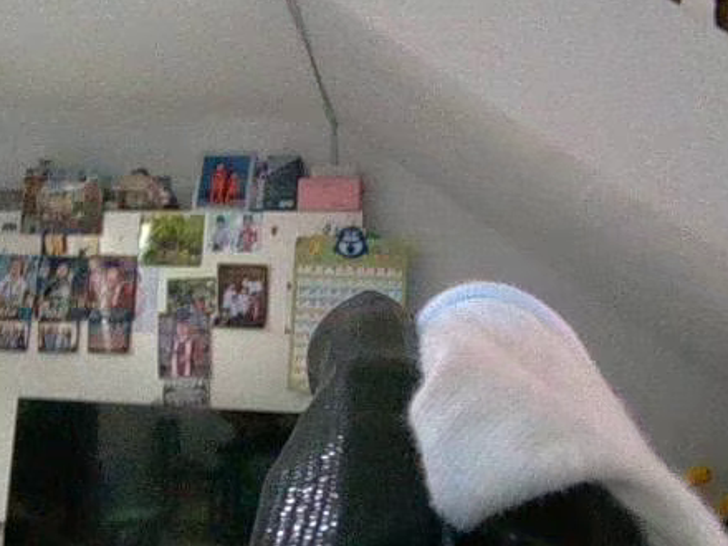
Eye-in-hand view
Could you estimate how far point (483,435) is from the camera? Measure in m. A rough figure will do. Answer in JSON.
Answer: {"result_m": 0.06}
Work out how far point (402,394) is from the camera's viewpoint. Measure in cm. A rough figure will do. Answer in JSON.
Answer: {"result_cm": 6}
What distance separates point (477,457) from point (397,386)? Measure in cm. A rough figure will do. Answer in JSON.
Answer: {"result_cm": 1}
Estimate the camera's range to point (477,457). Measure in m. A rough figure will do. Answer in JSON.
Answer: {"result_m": 0.06}
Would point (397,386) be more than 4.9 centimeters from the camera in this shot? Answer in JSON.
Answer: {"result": true}
